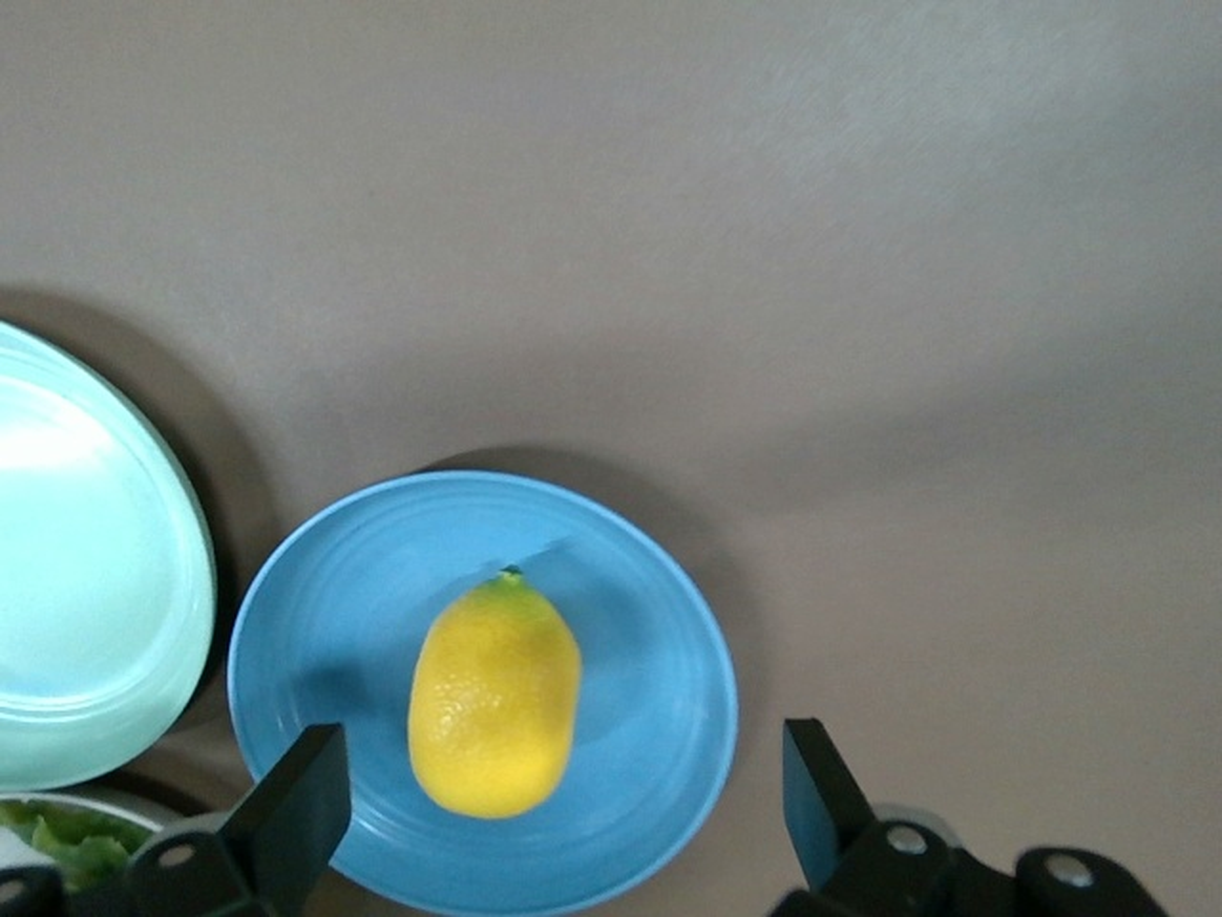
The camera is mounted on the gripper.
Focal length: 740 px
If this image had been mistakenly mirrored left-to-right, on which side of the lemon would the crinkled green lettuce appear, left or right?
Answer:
right
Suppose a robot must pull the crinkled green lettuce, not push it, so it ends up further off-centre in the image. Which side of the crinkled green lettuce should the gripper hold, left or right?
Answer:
left
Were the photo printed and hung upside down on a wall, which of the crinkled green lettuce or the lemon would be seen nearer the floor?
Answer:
the lemon
